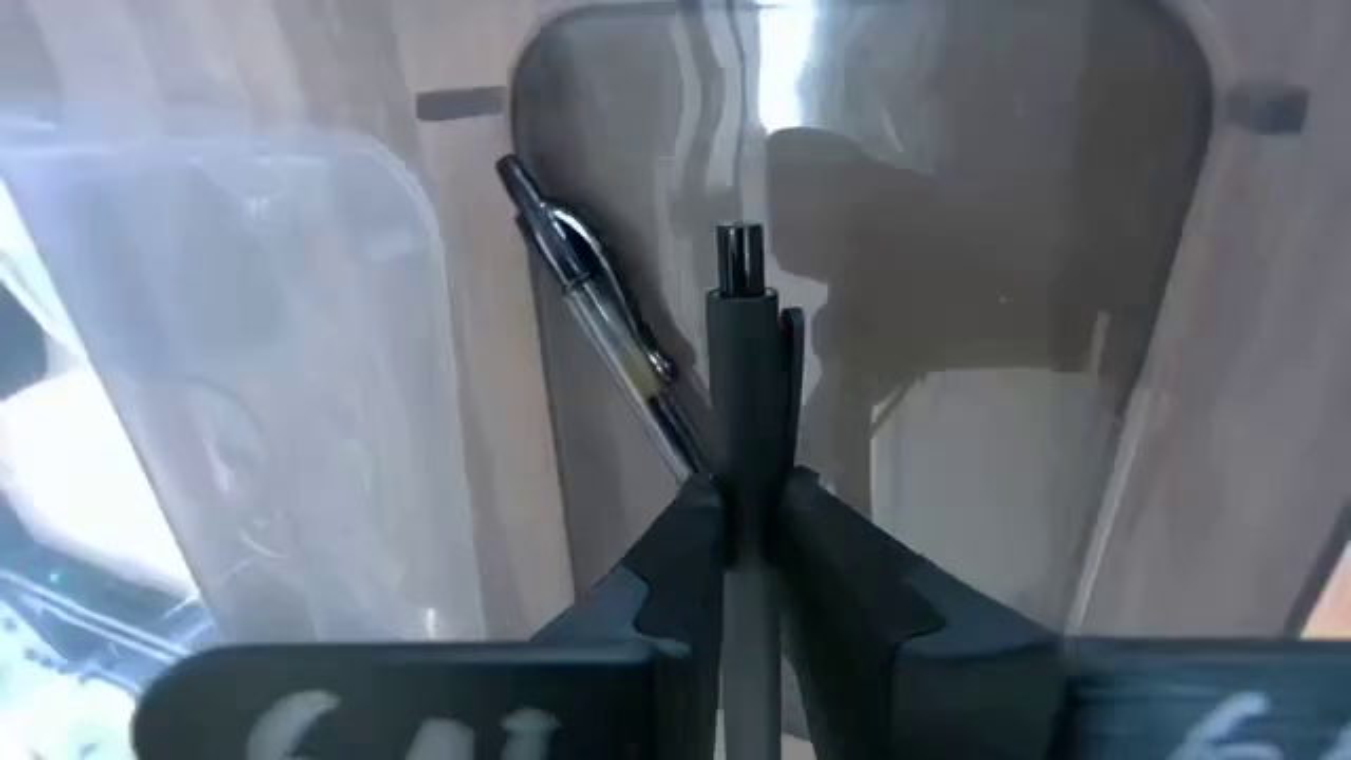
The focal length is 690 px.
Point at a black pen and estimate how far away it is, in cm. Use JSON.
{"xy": [560, 239], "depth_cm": 14.7}
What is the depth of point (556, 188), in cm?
14.9
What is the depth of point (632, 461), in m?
0.173
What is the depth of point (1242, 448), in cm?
11.5
